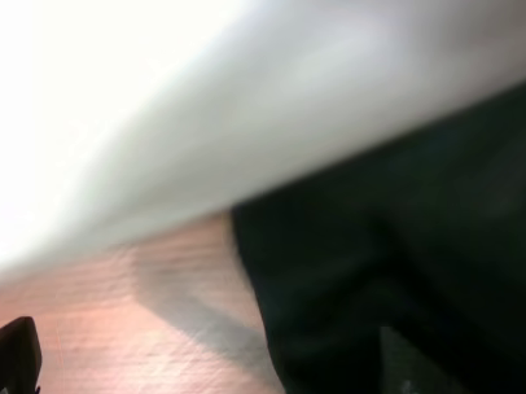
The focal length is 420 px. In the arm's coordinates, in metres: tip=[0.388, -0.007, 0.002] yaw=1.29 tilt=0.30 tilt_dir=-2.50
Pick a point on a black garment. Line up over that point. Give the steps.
Black garment: pixel (461, 232)
Spot straight below the gripper: (231, 304)
Offset right in the image ≈ 0.054 m
Offset up in the image ≈ 0.023 m
Image right, in the arm's axes = (cos(yaw), sin(yaw)) = (cos(1.29), sin(1.29)) = (0.277, 0.961)
Image up, in the arm's axes = (-sin(yaw), cos(yaw)) = (-0.961, 0.277)
Move = offset right * image right + offset up * image up = 0.054 * (0.277, 0.961) + 0.023 * (-0.961, 0.277) = (-0.007, 0.058) m
Target = tip + move = (0.388, -0.007) + (-0.007, 0.058) = (0.381, 0.051) m
Length of the move = sqrt((-0.007)^2 + 0.058^2) = 0.058 m
Lined up already (within 0.02 m)? 0.058 >= 0.02, so no
